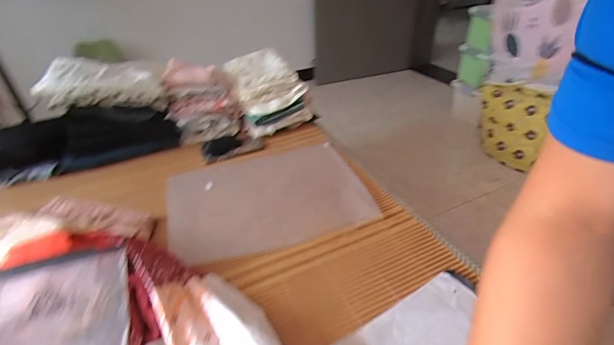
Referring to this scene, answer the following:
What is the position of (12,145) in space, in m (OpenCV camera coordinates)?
(-0.776, -0.072, 0.896)

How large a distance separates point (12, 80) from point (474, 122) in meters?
2.593

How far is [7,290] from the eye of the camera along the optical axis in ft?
1.646

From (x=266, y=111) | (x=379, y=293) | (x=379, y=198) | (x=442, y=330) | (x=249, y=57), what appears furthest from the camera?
(x=249, y=57)

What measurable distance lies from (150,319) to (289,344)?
0.207 meters

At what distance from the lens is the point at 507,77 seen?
57.33 inches

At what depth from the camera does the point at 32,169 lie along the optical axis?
89.4 cm

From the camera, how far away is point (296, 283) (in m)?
0.605

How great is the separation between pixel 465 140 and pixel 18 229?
1.756 m

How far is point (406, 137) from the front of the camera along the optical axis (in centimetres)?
181.9

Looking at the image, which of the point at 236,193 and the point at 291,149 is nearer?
the point at 236,193

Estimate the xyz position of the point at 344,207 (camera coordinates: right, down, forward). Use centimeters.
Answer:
(8.4, 7.7, 75.9)

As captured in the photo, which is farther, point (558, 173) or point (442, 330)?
point (442, 330)

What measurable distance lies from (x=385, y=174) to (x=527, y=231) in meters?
1.403

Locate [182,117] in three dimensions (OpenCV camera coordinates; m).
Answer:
(-0.361, -0.159, 0.984)

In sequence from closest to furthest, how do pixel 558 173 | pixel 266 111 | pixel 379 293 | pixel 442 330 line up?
pixel 558 173
pixel 442 330
pixel 379 293
pixel 266 111

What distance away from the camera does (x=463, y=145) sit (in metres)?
1.698

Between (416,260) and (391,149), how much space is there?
3.806ft

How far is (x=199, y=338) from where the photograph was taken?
48.7cm

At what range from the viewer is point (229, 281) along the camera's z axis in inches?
23.86

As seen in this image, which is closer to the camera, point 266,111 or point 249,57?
point 266,111

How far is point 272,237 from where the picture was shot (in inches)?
27.11

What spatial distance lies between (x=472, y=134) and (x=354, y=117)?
645mm
